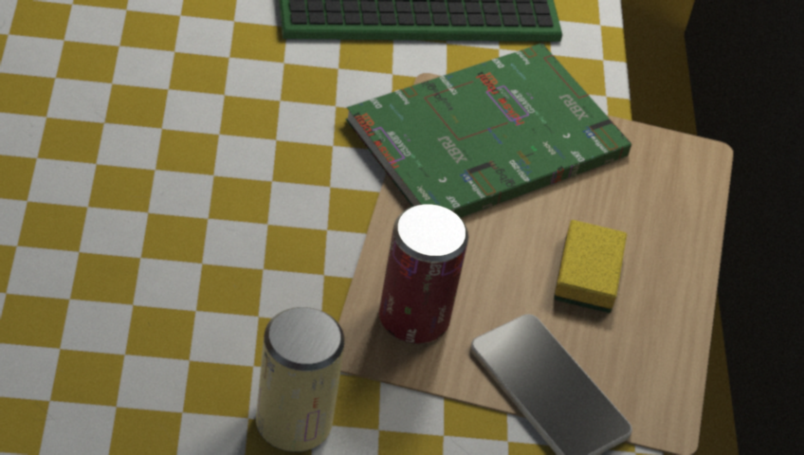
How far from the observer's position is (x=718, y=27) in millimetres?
2852

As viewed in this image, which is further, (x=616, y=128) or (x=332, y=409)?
(x=616, y=128)

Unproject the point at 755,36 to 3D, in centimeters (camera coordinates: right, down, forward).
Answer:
(53.2, -28.8, 261.9)

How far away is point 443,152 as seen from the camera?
1.717m

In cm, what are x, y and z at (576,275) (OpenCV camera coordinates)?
(16.3, 4.5, 161.8)

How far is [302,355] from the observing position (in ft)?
4.589

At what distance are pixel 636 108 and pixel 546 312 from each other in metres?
1.390

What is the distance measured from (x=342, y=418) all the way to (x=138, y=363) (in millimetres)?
186

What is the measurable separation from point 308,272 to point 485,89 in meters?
0.302

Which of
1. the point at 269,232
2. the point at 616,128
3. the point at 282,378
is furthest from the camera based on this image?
the point at 616,128

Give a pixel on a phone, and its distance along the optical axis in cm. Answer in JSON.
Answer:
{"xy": [550, 388], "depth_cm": 154.8}

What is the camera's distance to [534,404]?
153.4 cm

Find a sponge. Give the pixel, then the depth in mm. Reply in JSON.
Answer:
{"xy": [591, 266], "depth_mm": 1627}

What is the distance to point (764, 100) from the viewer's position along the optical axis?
253.3cm

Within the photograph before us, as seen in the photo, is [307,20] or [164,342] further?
[307,20]

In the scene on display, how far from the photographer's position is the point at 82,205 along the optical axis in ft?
5.383

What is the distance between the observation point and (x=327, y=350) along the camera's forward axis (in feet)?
4.611

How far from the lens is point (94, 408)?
1488 mm

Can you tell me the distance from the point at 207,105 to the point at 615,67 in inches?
17.40
